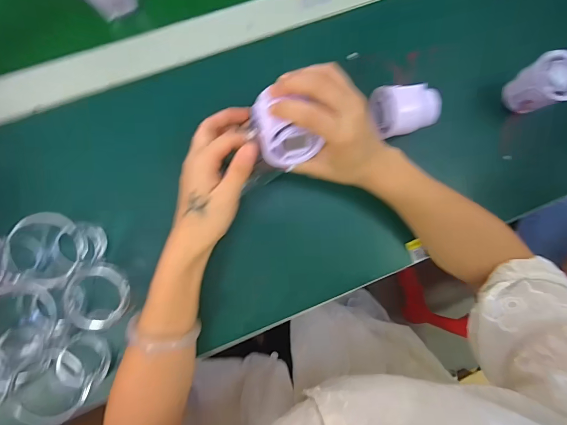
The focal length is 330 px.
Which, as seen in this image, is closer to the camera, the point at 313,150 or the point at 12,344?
the point at 313,150

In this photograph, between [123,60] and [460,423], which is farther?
[123,60]

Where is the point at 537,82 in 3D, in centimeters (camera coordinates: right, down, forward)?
(27.0, -13.8, 34.4)

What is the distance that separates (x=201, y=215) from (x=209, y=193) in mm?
20

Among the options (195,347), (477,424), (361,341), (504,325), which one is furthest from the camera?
(361,341)

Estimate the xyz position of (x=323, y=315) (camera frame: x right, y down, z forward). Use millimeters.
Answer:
(61, 153, 481)

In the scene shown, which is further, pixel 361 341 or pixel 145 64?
pixel 361 341

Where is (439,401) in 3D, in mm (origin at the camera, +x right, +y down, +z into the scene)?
(119, 144, 245)

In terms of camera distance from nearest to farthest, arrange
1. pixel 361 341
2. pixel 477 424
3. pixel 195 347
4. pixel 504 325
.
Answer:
pixel 477 424
pixel 504 325
pixel 195 347
pixel 361 341

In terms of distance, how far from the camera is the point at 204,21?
357 mm

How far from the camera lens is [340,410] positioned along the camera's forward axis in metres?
0.270

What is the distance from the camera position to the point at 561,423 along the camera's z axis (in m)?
0.204

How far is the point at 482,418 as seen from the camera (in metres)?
0.219

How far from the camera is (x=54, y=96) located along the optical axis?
13.43 inches

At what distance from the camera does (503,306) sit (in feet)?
0.975

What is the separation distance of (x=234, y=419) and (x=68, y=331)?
0.226 metres

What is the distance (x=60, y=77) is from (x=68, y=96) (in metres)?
0.019

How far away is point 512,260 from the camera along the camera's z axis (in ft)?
1.047

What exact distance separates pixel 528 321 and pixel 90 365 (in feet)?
1.351

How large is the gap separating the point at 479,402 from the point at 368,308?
0.306 metres

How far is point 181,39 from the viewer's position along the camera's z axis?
0.357 metres

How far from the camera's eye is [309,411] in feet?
0.908

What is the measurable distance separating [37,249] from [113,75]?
0.195 m
